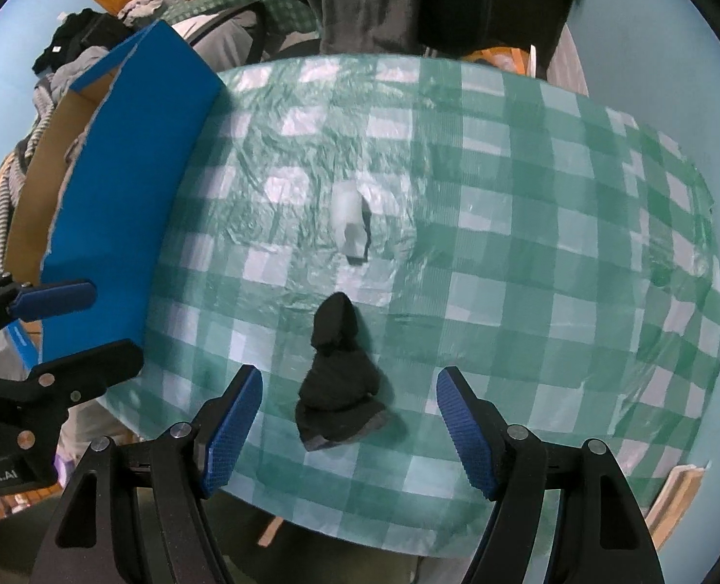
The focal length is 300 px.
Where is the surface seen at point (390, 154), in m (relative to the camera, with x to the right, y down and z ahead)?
(0.022, -0.095, 0.193)

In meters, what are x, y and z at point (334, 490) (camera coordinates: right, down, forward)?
(-0.016, 0.139, 0.176)

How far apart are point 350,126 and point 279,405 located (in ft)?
0.684

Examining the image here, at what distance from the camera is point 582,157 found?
165 mm

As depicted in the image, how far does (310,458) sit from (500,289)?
0.549 ft

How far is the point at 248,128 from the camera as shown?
0.719 feet

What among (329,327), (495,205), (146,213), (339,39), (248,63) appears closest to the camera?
(329,327)

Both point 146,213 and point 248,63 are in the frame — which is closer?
point 146,213

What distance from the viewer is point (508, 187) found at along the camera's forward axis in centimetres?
17.6

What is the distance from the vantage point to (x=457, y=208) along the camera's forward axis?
18.1 cm

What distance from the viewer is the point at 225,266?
0.209 metres

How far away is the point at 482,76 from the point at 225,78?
0.830 feet

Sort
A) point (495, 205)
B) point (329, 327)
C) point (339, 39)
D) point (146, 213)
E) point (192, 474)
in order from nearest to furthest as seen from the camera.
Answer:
point (192, 474) < point (329, 327) < point (495, 205) < point (146, 213) < point (339, 39)

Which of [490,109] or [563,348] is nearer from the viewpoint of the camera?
[563,348]

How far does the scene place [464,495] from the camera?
0.159m

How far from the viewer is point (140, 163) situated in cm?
17.6

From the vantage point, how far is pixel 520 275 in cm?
17.0

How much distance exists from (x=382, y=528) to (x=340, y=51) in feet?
2.273

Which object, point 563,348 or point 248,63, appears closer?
point 563,348

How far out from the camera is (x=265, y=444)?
18.9 centimetres

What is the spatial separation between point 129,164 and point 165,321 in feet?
0.442

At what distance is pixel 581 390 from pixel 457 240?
13.2 cm

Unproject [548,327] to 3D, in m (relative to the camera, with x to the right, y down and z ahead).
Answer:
(0.119, 0.022, 0.163)
